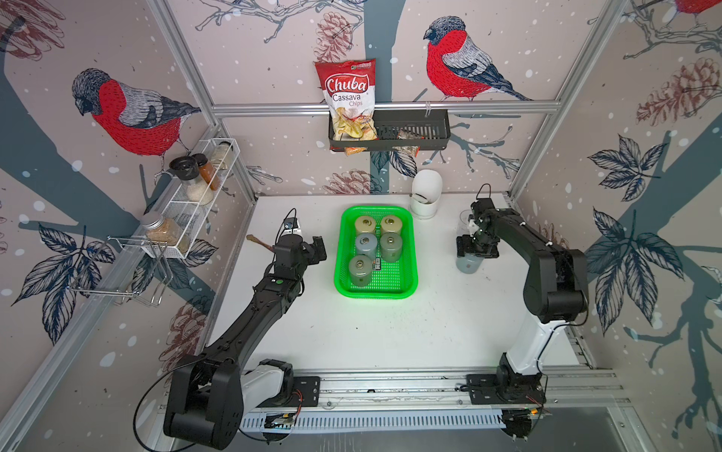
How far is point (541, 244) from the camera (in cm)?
56.3
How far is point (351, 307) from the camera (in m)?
0.906
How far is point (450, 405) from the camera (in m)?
0.726
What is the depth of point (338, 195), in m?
1.239
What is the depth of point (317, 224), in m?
1.146
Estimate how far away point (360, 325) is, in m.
0.862
